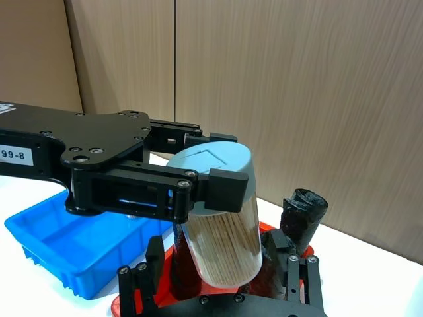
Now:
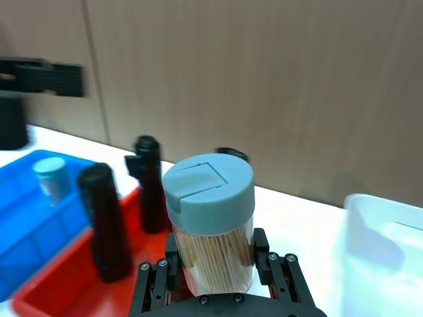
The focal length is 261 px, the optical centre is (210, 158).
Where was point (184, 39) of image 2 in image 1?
[264, 76]
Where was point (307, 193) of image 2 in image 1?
[371, 237]
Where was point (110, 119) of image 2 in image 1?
hidden
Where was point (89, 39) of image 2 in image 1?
[173, 68]
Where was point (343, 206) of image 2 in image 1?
[413, 258]
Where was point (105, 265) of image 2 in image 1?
[180, 283]
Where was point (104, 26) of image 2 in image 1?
[189, 58]
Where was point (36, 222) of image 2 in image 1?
[123, 233]
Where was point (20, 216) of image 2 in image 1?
[101, 222]
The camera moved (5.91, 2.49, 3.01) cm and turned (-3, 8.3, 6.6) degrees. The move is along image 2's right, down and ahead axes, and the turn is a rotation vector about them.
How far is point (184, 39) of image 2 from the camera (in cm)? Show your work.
Same point in image 1: (264, 76)
Lens distortion: small
Without the rotation = (264, 76) rotated by (3, -8.3, -6.6) degrees = (216, 59)
Parallax in x = 216 - 184 = 32 px
Pixels from centre = 216 - 210 = 6 px
Depth = (focal length · move right - pixels from centre · move ahead) / parallax = (261 · 5.91 - 6 · 3.01) / 32 = (1542.51 - 18.06) / 32 = 1524.45 / 32 = 47.6 cm
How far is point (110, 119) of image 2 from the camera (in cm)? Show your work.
Same point in image 1: hidden, so can't triangulate
Depth ≈ 64.4 cm
